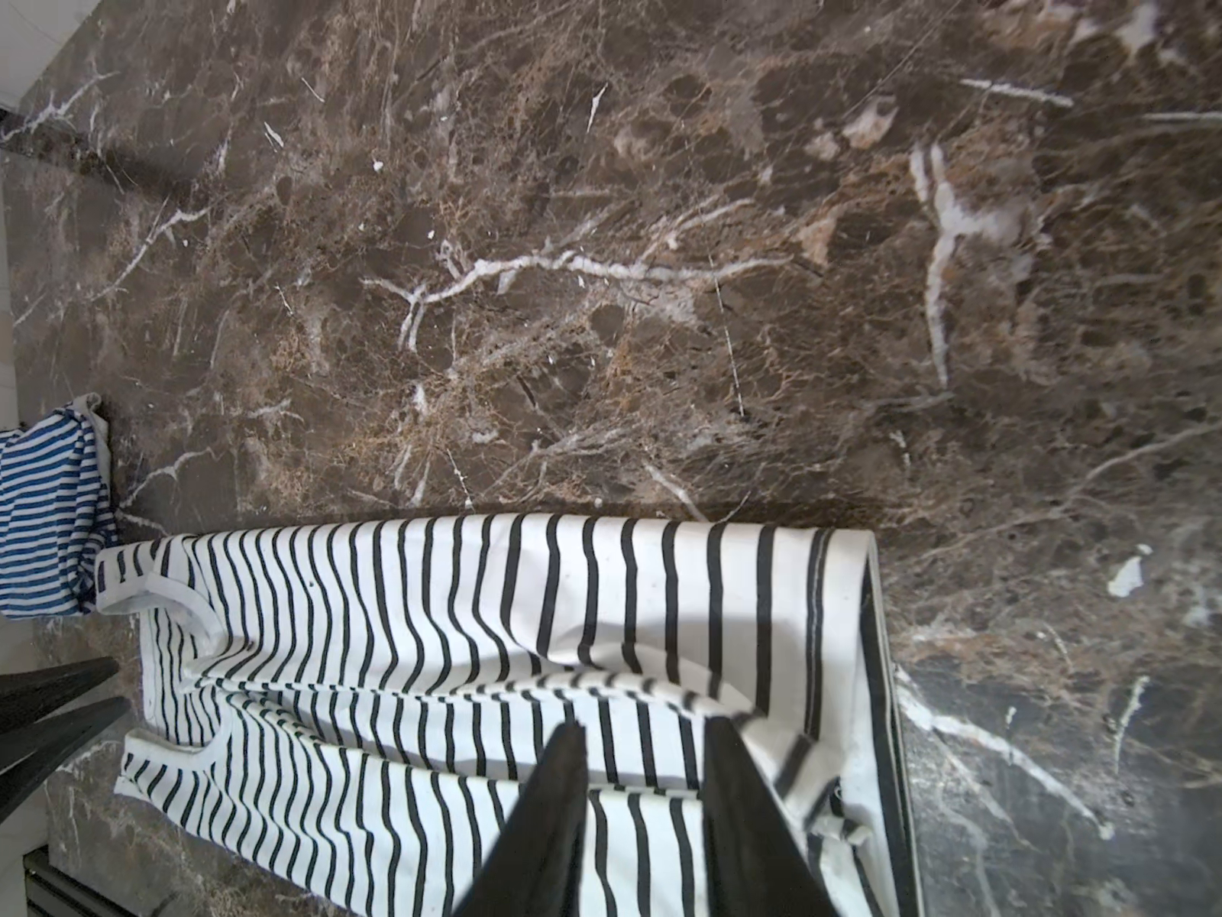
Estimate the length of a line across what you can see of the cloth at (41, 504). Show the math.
Physical span ~ 14.6 cm
Edges: (34, 426), (51, 615)
Span in the image = sqrt((51 - 34)**2 + (615 - 426)**2) = 190 px
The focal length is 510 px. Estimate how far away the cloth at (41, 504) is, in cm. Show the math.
Distance from the camera = focal length * physical span / span in the image = 510 * 14.6 / 190 = 39.2 cm
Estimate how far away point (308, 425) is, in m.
0.31
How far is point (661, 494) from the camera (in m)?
0.20
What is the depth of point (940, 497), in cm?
16.1
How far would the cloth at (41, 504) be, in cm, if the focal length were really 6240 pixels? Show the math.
Distance from the camera = focal length * physical span / span in the image = 6240 * 14.6 / 190 = 479.5 cm
